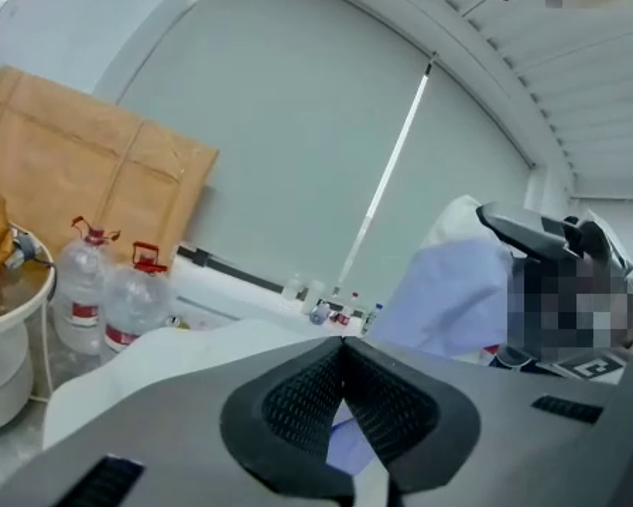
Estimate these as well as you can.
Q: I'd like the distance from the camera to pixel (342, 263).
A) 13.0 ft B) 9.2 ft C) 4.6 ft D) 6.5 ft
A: C
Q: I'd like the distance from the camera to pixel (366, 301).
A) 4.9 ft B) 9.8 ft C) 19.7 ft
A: A
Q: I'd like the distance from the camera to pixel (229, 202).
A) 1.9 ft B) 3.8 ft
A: B
